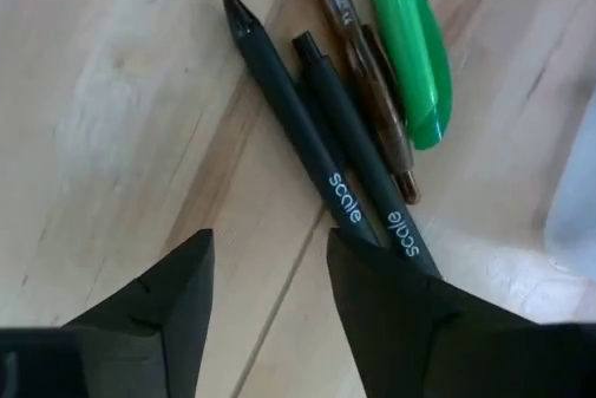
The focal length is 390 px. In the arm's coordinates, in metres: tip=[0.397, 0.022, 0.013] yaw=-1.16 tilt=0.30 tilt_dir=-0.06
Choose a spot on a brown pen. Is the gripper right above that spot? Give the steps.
Brown pen: pixel (367, 65)
Spot straight below the gripper: (265, 233)
Offset right in the picture ≈ 0.032 m
Offset up in the picture ≈ 0.055 m
Picture right, in the arm's axes = (cos(yaw), sin(yaw)) = (cos(-1.16), sin(-1.16)) = (0.399, -0.917)
Picture up, in the arm's axes = (-sin(yaw), cos(yaw)) = (0.917, 0.399)
Move = offset right · picture right + offset up · picture up = 0.032 · (0.399, -0.917) + 0.055 · (0.917, 0.399) = (0.063, -0.007) m
Goal = tip + move = (0.397, 0.022) + (0.063, -0.007) = (0.460, 0.015) m
Length of the move = √(0.063² + (-0.007)²) = 0.063 m
Lined up (within 0.02 m)? 0.063 ≥ 0.02, so no
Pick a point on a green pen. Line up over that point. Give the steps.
Green pen: pixel (406, 21)
Spot straight below the gripper: (265, 233)
Offset right in the picture ≈ 0.043 m
Offset up in the picture ≈ 0.068 m
Picture right, in the arm's axes = (cos(yaw), sin(yaw)) = (cos(-1.16), sin(-1.16)) = (0.399, -0.917)
Picture up, in the arm's axes = (-sin(yaw), cos(yaw)) = (0.917, 0.399)
Move = offset right · picture right + offset up · picture up = 0.043 · (0.399, -0.917) + 0.068 · (0.917, 0.399) = (0.080, -0.012) m
Goal = tip + move = (0.397, 0.022) + (0.080, -0.012) = (0.477, 0.010) m
Length of the move = √(0.080² + (-0.012)²) = 0.081 m
Lined up to begin with (within 0.02 m)? 0.081 ≥ 0.02, so no
